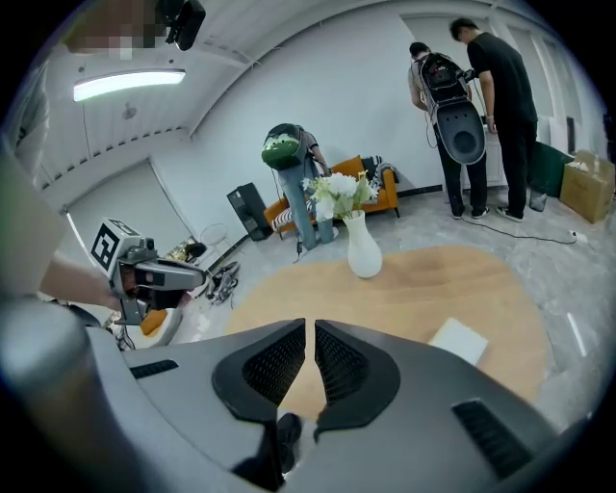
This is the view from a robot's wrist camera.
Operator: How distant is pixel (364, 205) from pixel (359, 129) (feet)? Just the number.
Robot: 3.4
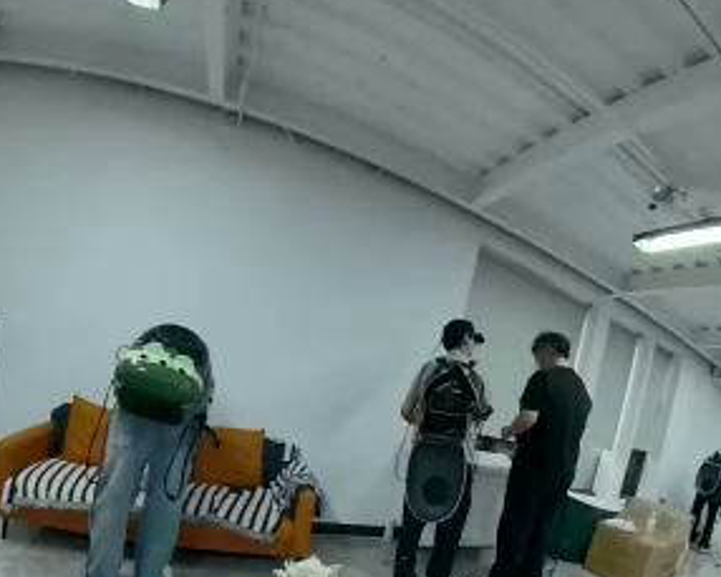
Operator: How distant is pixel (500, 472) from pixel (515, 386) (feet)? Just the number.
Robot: 3.1
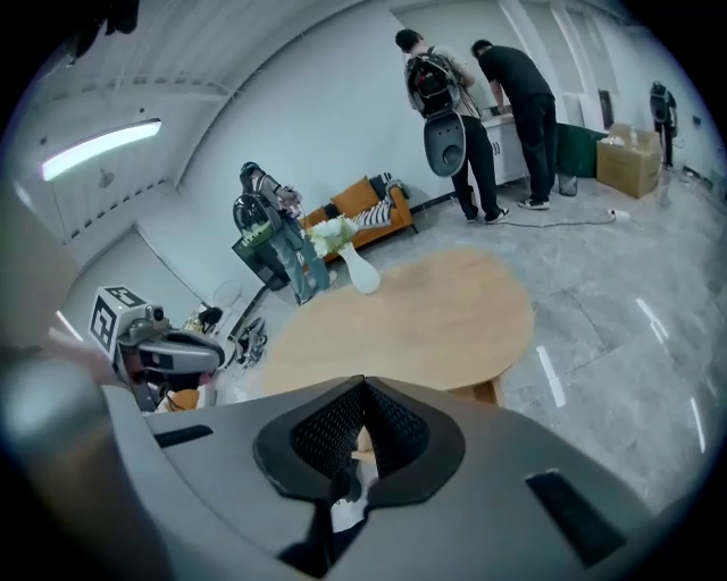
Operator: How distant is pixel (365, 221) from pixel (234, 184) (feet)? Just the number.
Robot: 6.9
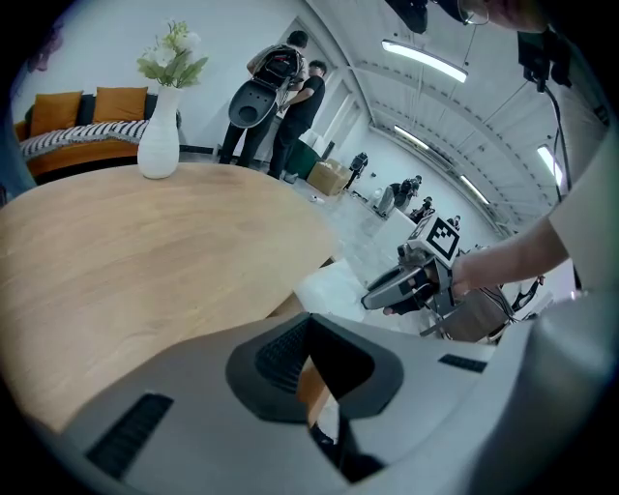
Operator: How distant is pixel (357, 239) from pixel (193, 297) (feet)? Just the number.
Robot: 6.0
